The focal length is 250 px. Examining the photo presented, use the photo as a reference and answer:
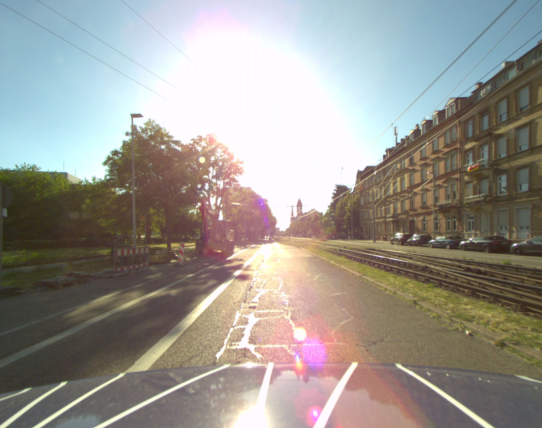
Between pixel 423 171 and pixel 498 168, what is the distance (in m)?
13.2

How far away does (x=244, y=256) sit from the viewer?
21.0 meters

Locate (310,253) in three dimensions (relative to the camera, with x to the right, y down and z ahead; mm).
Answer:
(3172, 3290, 19902)

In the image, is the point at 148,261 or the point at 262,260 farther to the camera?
the point at 262,260

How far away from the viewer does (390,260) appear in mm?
13566

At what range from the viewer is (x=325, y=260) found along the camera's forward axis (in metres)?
14.1

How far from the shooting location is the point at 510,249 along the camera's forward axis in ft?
66.0

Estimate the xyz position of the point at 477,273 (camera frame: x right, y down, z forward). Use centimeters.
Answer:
(749, 218, 886)

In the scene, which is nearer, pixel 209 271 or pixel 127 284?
pixel 127 284

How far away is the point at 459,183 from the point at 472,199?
3912 millimetres

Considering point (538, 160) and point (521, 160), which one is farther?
point (521, 160)

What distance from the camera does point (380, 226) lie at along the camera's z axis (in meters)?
52.5

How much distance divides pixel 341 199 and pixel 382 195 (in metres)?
28.7

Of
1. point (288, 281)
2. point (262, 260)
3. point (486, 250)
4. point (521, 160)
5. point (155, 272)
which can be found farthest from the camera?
point (521, 160)

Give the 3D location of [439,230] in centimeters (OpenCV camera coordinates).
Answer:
(2272, 241, 3347)

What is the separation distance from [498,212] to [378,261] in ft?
67.2

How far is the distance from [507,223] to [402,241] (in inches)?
457

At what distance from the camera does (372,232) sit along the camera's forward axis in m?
56.7

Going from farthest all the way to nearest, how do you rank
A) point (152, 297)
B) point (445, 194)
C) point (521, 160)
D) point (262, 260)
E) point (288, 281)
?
point (445, 194), point (521, 160), point (262, 260), point (288, 281), point (152, 297)

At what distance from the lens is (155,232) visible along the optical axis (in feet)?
110

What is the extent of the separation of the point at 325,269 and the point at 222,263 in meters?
7.88

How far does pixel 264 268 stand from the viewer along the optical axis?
12.5 meters

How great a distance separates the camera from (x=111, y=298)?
702 cm
